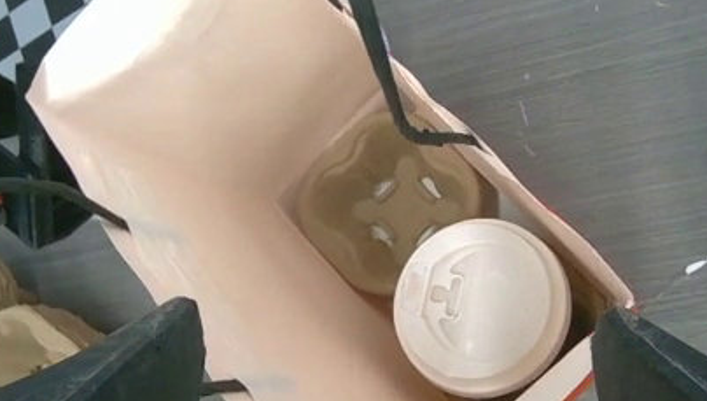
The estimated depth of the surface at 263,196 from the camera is 46.9 centimeters.
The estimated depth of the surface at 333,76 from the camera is 42.9 centimeters.
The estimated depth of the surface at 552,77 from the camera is 49.4 centimeters.
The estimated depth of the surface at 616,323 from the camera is 13.3 centimeters.
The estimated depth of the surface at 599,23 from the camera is 48.8 centimeters.
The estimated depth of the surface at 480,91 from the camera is 51.1 centimeters.
